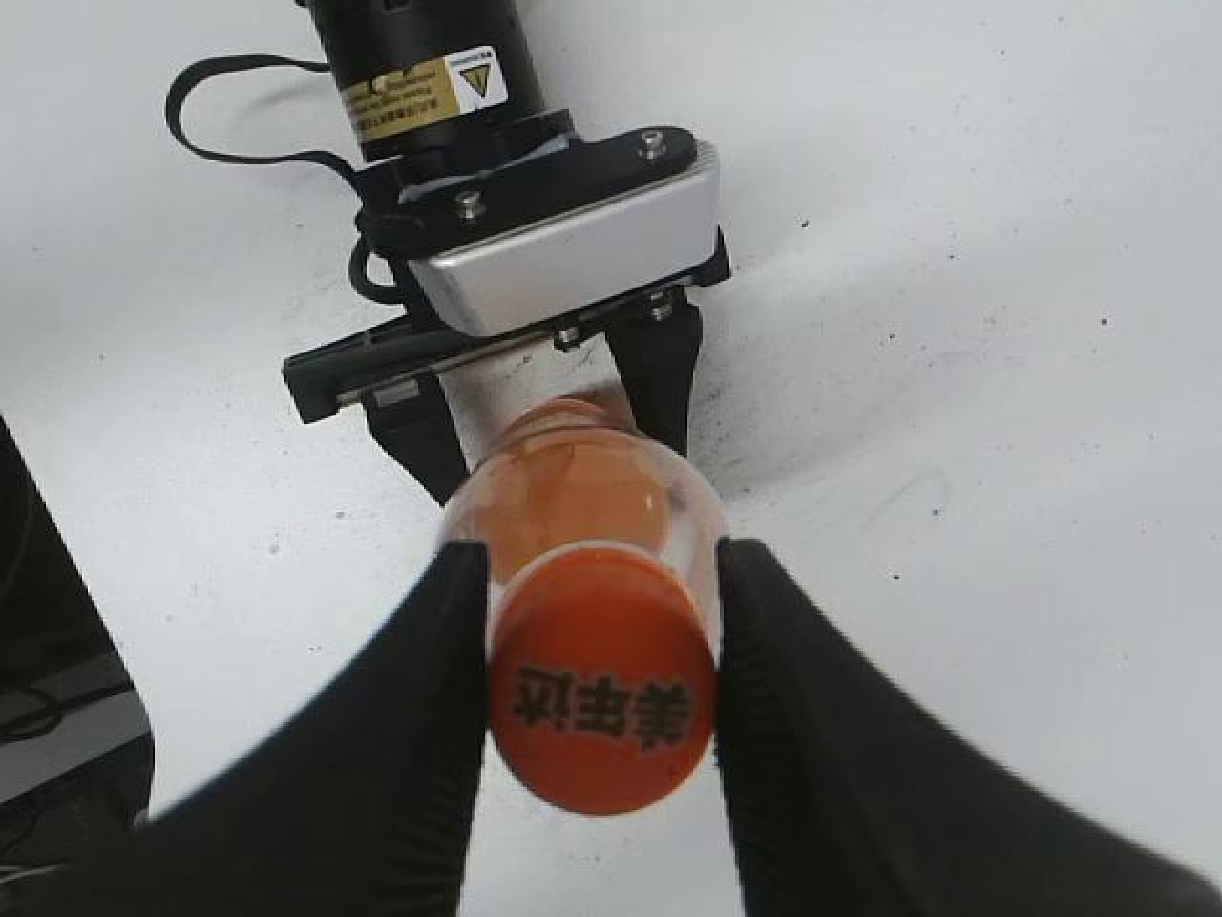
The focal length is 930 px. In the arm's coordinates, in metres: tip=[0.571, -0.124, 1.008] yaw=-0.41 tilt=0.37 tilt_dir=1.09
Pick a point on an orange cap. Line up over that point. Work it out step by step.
Orange cap: at (602, 700)
Going straight down, the gripper lands at: (606, 620)
Offset right in the image ≈ -0.001 m
Offset up in the image ≈ -0.005 m
Image right, in the arm's axes = (cos(yaw), sin(yaw)) = (cos(-0.41), sin(-0.41)) = (0.917, -0.399)
Image up, in the arm's axes = (-sin(yaw), cos(yaw)) = (0.399, 0.917)
Move = offset right × image right + offset up × image up = -0.001 × (0.917, -0.399) + (-0.005) × (0.399, 0.917) = (-0.003, -0.004) m
Goal = tip + move = (0.571, -0.124) + (-0.003, -0.004) = (0.568, -0.128) m
Length of the move = √((-0.003)² + (-0.004)²) = 0.005 m
Lined up already (within 0.02 m)? 0.005 < 0.02, so yes
